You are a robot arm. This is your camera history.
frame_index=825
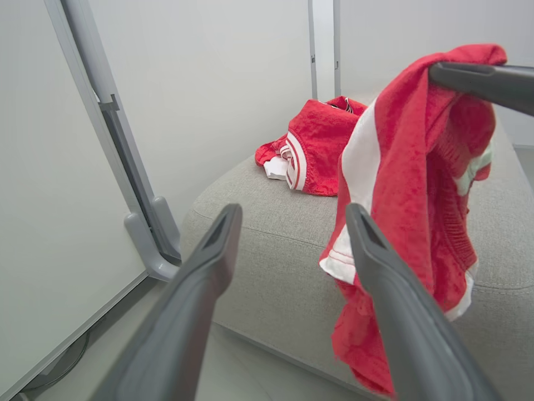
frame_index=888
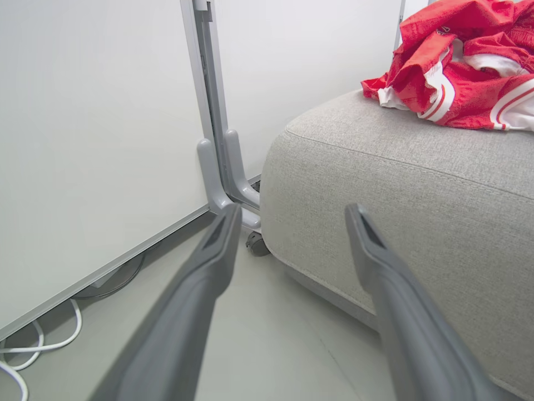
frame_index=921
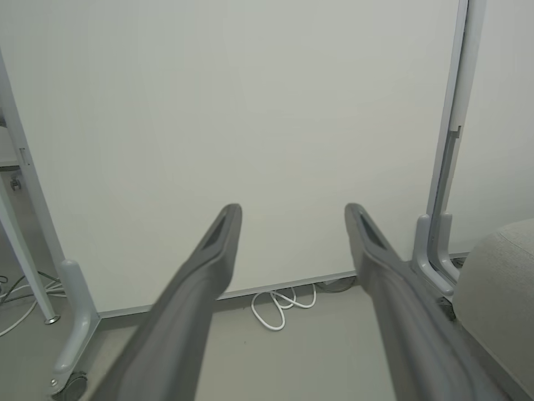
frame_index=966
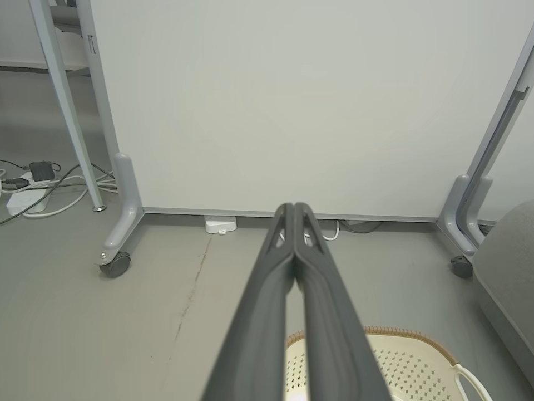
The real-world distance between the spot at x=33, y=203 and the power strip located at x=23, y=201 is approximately 42 millimeters.
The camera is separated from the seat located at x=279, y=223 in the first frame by 380 millimeters.
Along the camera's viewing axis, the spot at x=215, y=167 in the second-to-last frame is 646 millimeters out.
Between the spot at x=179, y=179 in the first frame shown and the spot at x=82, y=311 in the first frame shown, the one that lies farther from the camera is the spot at x=179, y=179 in the first frame shown.
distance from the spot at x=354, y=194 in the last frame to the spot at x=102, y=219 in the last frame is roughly 777 millimeters
